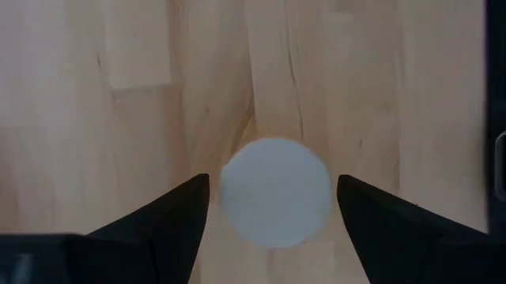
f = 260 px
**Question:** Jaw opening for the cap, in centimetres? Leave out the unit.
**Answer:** 4.5

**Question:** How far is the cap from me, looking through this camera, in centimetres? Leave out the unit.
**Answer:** 10.5

